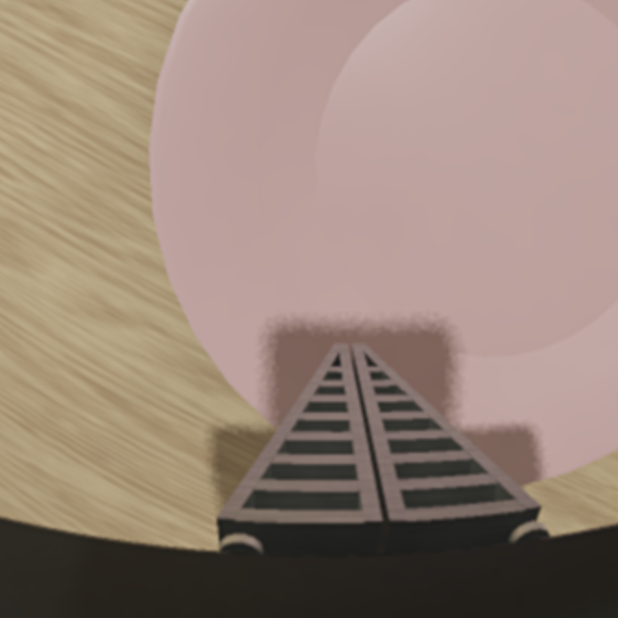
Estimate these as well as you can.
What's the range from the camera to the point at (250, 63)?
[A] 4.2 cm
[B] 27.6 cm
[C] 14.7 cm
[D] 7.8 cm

C

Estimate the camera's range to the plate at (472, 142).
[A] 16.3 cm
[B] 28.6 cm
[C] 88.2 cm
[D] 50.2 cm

A

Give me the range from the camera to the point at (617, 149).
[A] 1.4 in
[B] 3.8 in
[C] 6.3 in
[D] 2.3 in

C

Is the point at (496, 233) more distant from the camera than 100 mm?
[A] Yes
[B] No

A

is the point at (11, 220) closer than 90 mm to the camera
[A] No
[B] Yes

A

